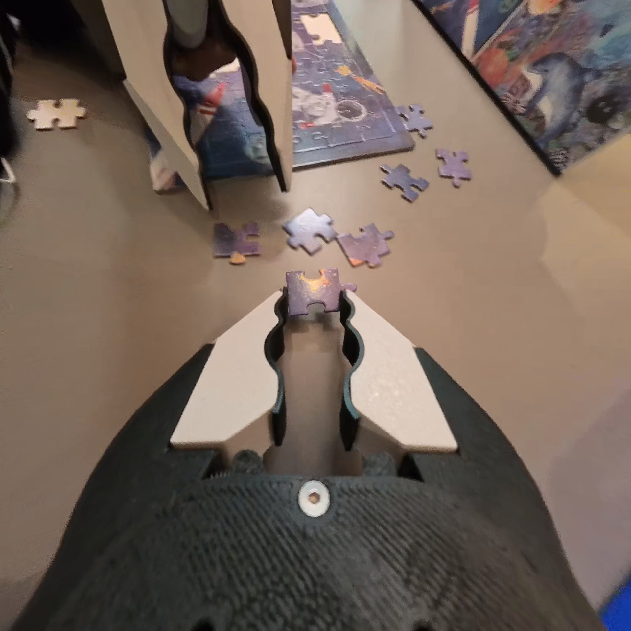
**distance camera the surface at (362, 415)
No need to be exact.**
roughly 7 centimetres

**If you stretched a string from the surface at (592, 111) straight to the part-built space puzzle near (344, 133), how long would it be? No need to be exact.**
roughly 20 centimetres

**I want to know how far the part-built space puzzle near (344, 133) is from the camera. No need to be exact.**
roughly 23 centimetres

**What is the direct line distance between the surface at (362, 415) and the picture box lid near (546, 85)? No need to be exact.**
roughly 34 centimetres

